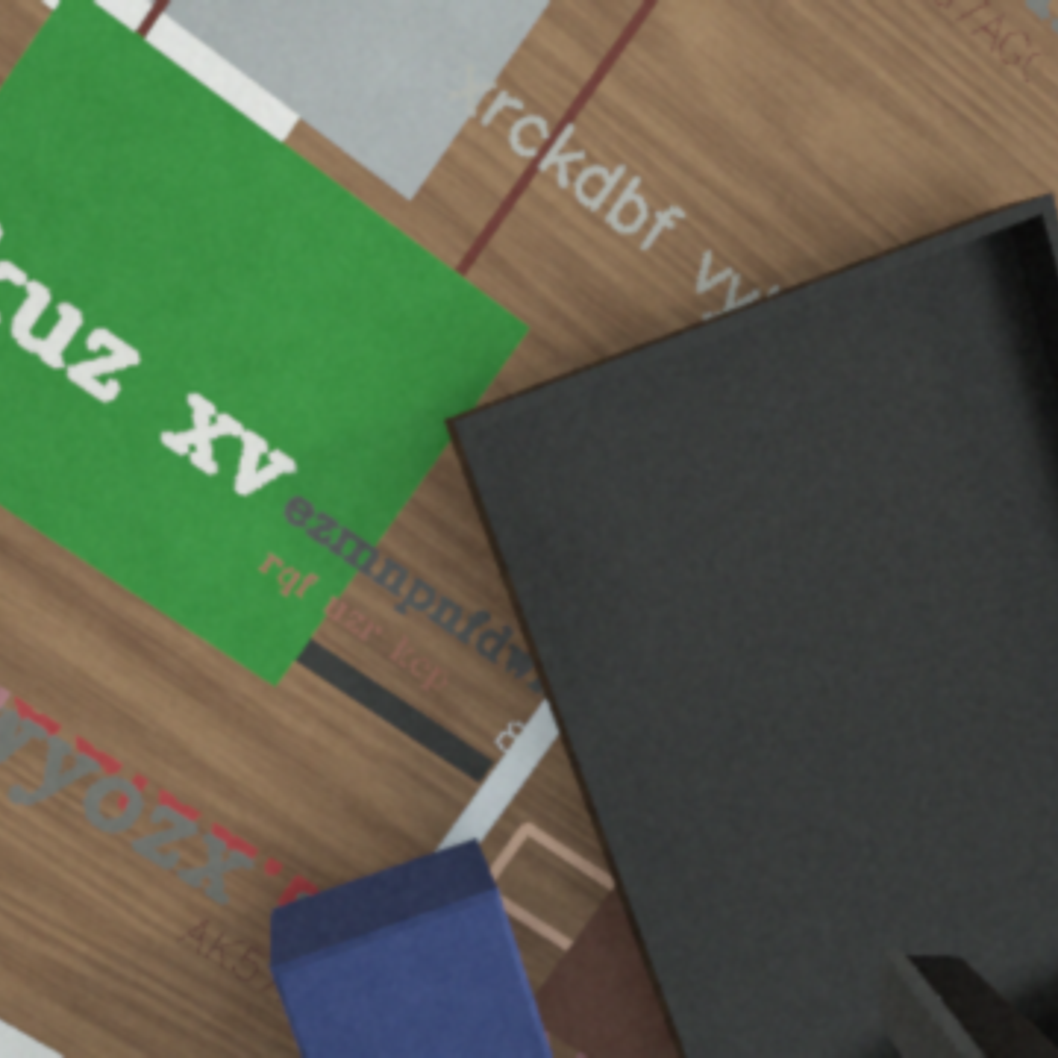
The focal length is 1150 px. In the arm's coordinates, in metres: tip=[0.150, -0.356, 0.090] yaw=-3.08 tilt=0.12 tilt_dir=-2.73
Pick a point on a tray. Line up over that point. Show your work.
Tray: at (871, 653)
Spot straight below the gripper: (371, 743)
Error right in the picture ≈ 0.074 m
Error up in the picture ≈ 0.010 m
Picture right, in the arm's axes = (cos(yaw), sin(yaw)) = (cos(-3.08), sin(-3.08)) = (-0.998, -0.062)
Picture up, in the arm's axes = (-sin(yaw), cos(yaw)) = (0.062, -0.998)
Move = error right · picture right + error up · picture up = 0.074 · (-0.998, -0.062) + 0.010 · (0.062, -0.998) = (-0.073, -0.015) m
Target = tip + move = (0.150, -0.356) + (-0.073, -0.015) = (0.077, -0.371) m
Length of the move = √((-0.073)² + (-0.015)²) = 0.075 m
Lined up before moving (within 0.02 m)? 0.075 ≥ 0.02, so no
